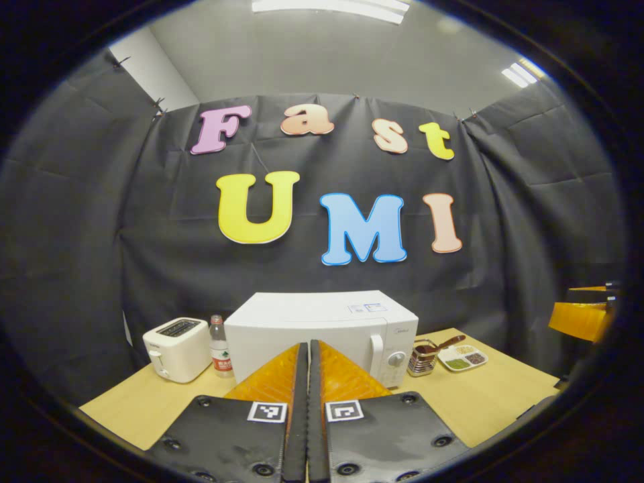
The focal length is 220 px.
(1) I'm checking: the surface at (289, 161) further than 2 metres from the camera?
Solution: No
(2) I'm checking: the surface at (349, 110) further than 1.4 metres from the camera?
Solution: No
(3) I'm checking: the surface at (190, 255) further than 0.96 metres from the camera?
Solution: No
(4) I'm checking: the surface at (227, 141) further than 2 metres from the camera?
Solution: No
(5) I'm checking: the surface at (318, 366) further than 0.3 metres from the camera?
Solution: No
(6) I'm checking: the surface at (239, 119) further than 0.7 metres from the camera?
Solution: Yes
